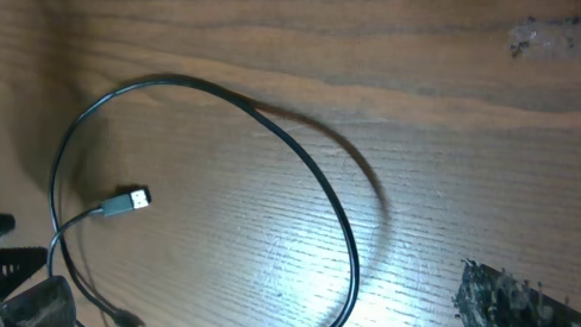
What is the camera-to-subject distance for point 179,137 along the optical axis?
0.880 ft

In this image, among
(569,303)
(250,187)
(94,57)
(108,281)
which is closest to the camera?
(569,303)

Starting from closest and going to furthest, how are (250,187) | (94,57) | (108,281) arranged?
(250,187)
(94,57)
(108,281)

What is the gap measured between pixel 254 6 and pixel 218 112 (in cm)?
6.9

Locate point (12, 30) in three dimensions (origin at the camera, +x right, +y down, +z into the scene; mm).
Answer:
(-248, -119, 323)

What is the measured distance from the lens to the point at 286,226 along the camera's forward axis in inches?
9.68

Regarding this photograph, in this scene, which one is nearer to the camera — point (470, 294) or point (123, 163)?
point (470, 294)

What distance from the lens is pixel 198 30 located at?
0.813ft

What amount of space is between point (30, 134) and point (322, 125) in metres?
0.282

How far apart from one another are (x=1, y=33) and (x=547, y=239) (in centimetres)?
43.7

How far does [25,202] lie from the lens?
0.357 m

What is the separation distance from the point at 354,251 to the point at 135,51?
0.204 meters

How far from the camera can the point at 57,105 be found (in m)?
0.315

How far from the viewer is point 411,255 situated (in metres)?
0.218

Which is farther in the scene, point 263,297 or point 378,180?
point 263,297

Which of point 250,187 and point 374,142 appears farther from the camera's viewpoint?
point 250,187

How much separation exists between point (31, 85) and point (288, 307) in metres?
0.291

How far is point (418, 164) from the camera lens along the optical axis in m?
0.209

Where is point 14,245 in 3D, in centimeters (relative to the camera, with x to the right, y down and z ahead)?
(-29.0, 8.6, 37.7)

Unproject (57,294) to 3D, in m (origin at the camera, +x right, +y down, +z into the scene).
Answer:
(-0.054, 0.030, 0.084)

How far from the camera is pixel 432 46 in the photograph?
0.198m

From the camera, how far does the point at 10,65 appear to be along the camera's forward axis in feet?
1.090

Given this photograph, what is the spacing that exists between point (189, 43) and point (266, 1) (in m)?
0.060
